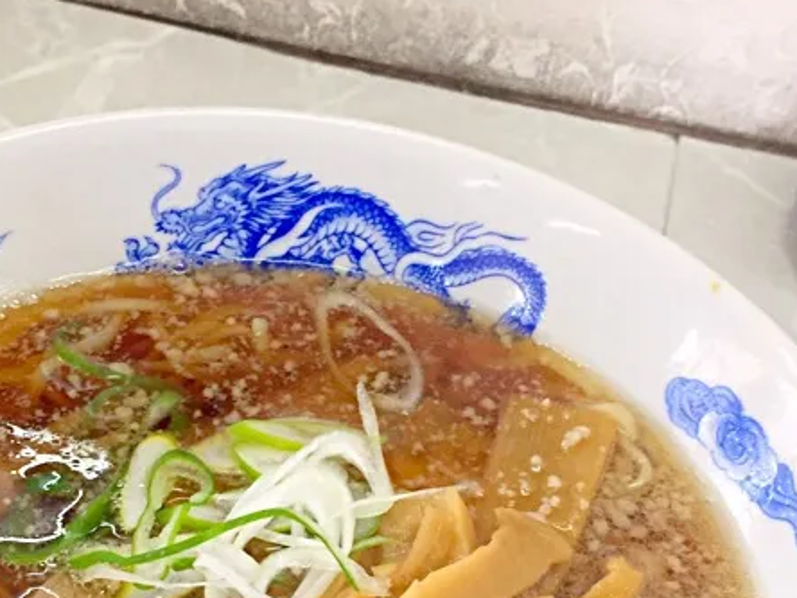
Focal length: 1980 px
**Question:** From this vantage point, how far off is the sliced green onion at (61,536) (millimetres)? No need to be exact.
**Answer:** 337

